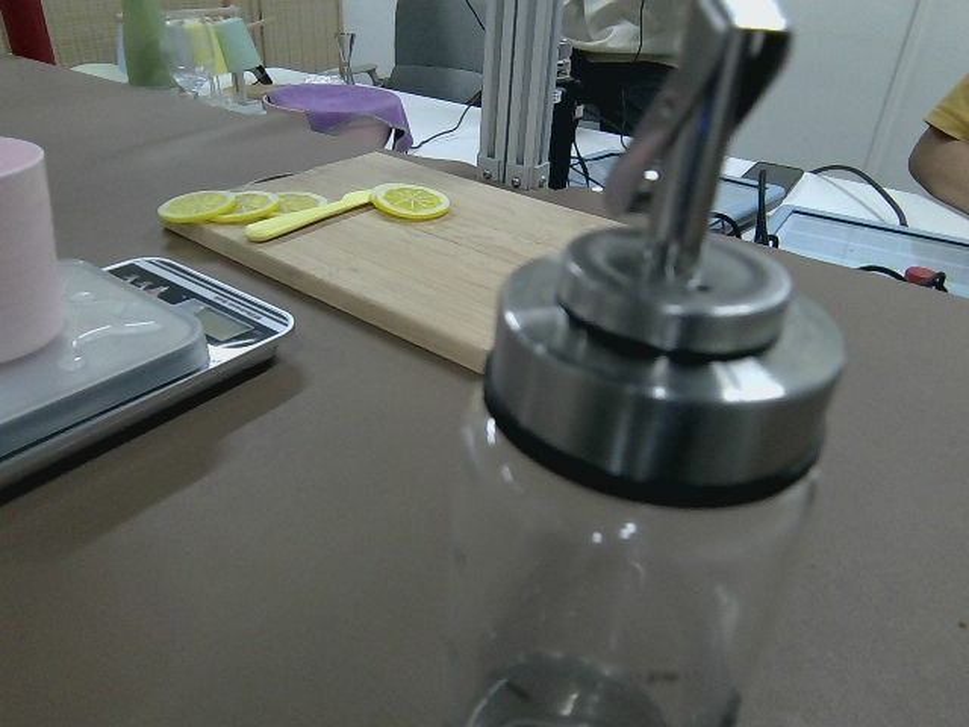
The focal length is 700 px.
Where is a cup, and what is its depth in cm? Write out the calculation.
Position in the image: (32, 317)
Opposite edges: (31, 143), (31, 352)
Span in pixels = 352 - 143 = 209 px
Real span ≈ 9.1 cm
Depth = focal length * real span / span in pixels = 700 * 9.1 / 209 = 30.5 cm
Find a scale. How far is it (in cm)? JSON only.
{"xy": [156, 332], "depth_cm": 34.2}
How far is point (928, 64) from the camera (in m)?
1.98
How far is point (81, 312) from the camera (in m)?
0.35
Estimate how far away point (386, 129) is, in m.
1.01
